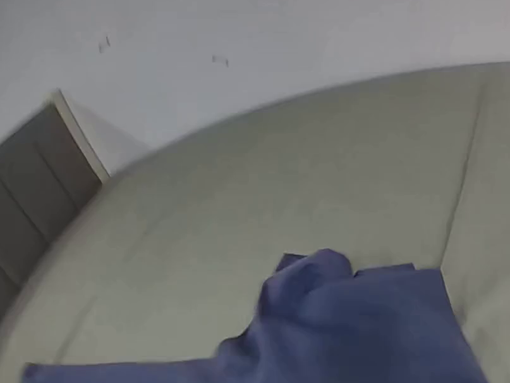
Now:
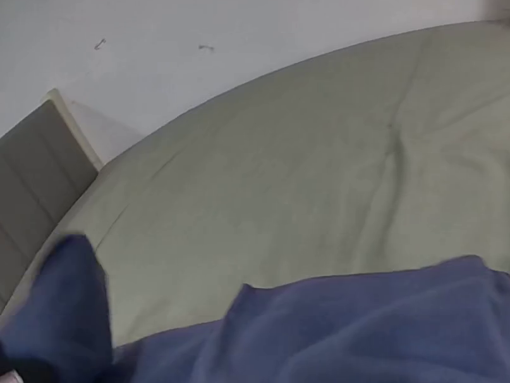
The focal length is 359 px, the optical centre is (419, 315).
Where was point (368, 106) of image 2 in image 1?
[398, 234]
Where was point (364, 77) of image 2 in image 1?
[399, 152]
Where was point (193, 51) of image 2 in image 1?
[201, 63]
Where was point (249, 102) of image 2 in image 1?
[253, 152]
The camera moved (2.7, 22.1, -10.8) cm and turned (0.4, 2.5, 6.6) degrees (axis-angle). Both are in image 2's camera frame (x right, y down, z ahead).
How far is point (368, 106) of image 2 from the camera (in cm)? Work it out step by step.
In image 1: (398, 234)
Lens distortion: too large to triangulate
Depth by eye ≈ 44.4 cm
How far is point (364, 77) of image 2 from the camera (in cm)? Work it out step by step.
In image 1: (399, 152)
Lens distortion: too large to triangulate
Depth by eye ≈ 54.8 cm
